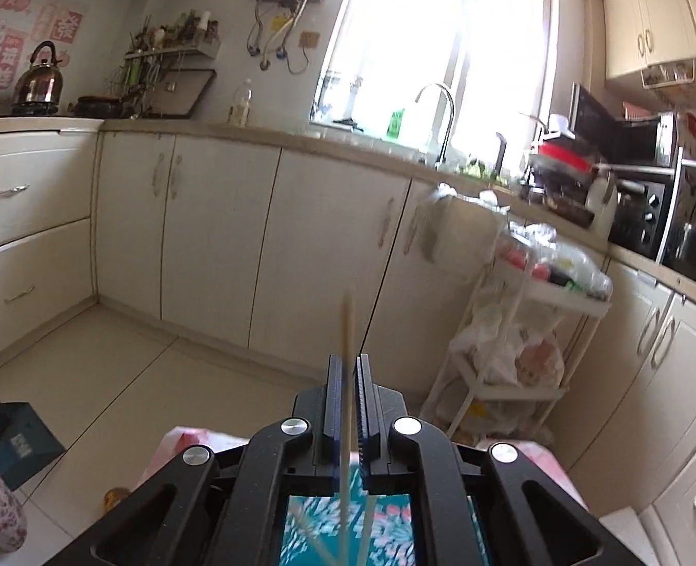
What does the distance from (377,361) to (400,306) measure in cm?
21.4

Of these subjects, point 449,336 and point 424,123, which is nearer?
point 449,336

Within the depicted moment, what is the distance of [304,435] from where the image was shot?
76mm

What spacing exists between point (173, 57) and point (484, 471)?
1.785 metres

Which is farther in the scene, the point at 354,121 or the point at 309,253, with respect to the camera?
the point at 354,121

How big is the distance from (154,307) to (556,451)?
5.183 feet

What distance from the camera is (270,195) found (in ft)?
2.893

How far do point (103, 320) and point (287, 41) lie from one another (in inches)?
58.84

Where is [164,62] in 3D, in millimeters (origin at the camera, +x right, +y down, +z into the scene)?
(-907, -1097, 1082)

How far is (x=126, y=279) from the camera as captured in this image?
1022 mm

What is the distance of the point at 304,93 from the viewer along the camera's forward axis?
1.257 meters

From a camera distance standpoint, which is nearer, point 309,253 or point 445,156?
point 309,253

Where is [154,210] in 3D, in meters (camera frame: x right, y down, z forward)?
(-0.665, -0.250, 0.918)

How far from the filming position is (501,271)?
70.6 centimetres

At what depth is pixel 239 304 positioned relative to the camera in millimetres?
1011

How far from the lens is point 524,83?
1.214 m

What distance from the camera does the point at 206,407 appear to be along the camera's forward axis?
851 mm
